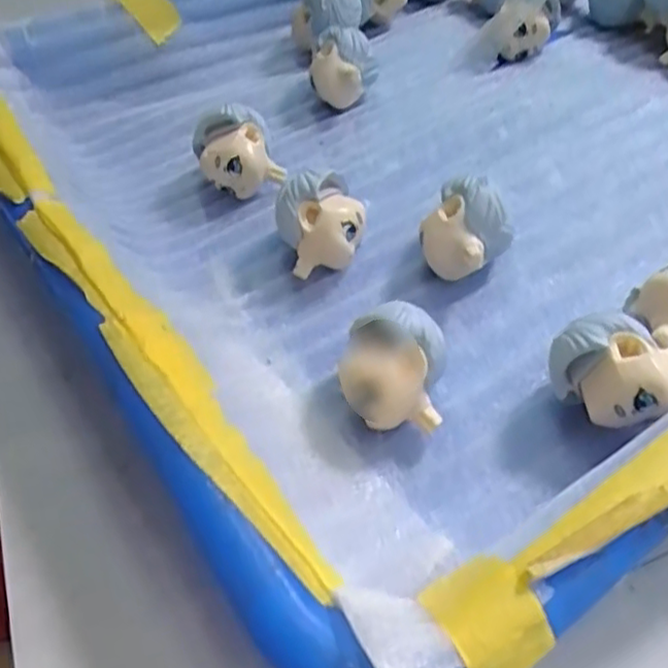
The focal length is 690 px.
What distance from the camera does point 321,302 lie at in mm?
188

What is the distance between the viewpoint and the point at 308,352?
0.579 feet

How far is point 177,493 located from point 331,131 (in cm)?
14.8

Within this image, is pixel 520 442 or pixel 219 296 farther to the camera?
pixel 219 296

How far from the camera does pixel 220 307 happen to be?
0.185 meters

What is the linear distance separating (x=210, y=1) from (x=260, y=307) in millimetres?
150

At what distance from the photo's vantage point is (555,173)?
8.64 inches

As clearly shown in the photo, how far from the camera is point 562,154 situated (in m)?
0.225

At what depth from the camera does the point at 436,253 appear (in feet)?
0.596

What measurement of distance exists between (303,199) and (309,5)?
0.362ft

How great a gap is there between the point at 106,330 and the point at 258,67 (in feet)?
0.537

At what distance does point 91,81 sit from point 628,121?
7.32 inches

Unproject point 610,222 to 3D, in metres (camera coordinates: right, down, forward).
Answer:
(0.082, -0.033, 0.206)

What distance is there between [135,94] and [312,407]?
0.512 ft

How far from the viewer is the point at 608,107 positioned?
239 millimetres

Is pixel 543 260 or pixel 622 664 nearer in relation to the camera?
pixel 622 664

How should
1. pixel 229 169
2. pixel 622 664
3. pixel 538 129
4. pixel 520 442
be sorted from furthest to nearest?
pixel 538 129 → pixel 229 169 → pixel 520 442 → pixel 622 664

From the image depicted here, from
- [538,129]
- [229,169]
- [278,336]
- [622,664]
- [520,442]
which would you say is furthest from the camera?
[538,129]

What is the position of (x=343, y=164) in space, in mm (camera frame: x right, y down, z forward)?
(3, -55, 224)

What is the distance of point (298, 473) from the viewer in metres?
0.148

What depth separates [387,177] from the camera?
0.219 meters

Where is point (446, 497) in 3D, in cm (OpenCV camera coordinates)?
(2.5, 3.6, 15.1)
